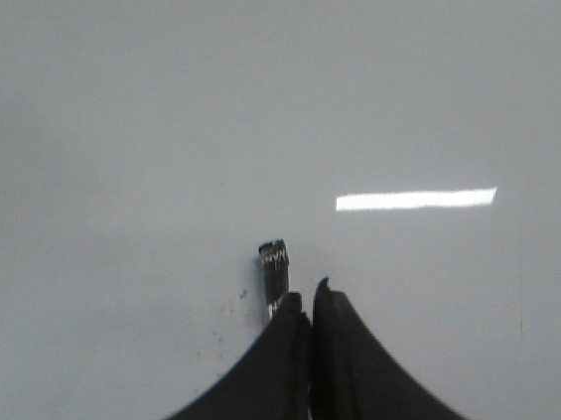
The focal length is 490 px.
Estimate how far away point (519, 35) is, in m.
0.391
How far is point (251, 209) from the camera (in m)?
0.388
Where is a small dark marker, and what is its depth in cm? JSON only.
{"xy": [274, 274], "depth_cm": 35.8}
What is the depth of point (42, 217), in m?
0.387
